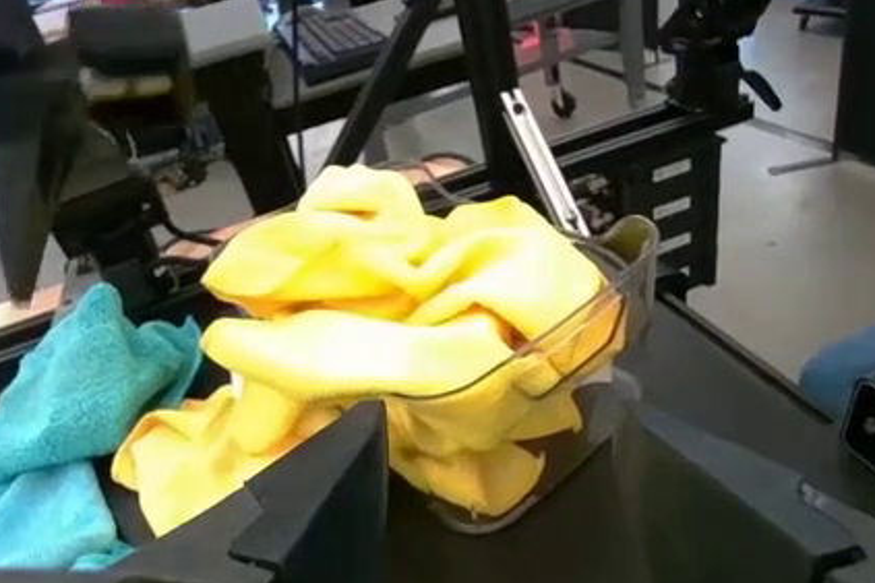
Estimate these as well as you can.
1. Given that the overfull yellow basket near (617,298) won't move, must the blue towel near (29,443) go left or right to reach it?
right
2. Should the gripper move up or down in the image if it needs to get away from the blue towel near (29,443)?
up
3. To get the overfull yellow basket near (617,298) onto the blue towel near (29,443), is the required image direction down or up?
down
